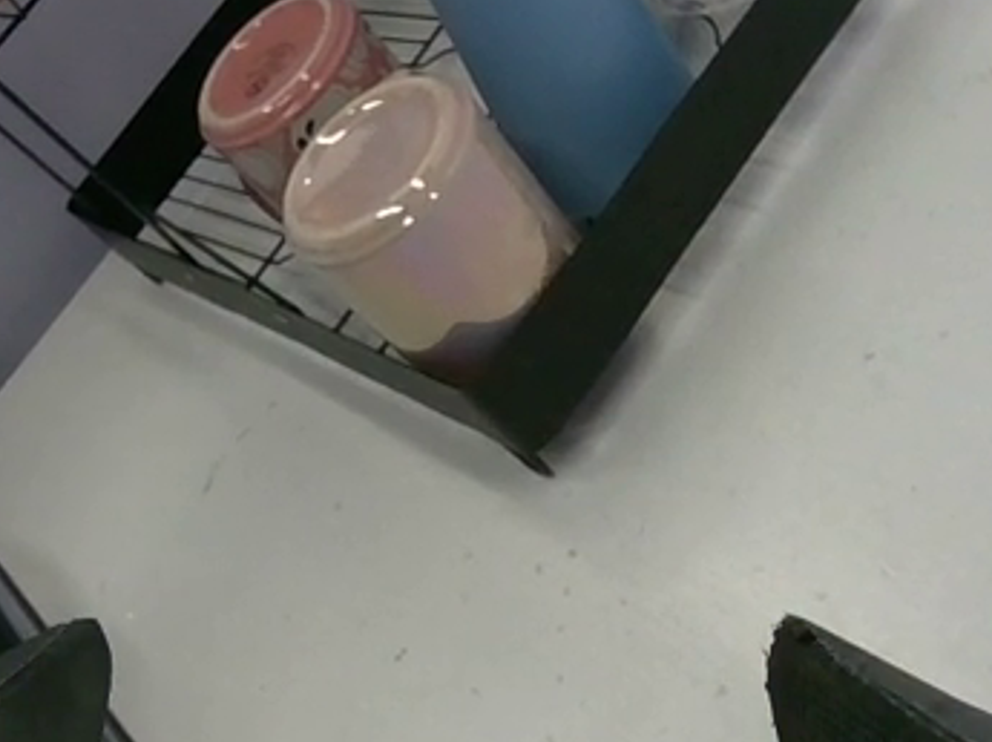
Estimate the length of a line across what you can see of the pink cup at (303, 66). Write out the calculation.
Actual size: about 8.0 cm
Edges: (230, 160), (351, 6)
Size in pixels = sqrt((351 - 230)^2 + (160 - 6)^2) = 196 px
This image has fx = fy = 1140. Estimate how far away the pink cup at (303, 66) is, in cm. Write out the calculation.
Distance = focal length * actual size / size in pixels = 1140 * 8.0 / 196 = 46.5 cm
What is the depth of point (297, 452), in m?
0.573
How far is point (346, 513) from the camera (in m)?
0.532
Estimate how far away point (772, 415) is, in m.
0.429
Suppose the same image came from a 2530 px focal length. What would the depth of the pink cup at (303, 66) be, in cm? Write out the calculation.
Distance = focal length * actual size / size in pixels = 2530 * 8.0 / 196 = 103.3 cm
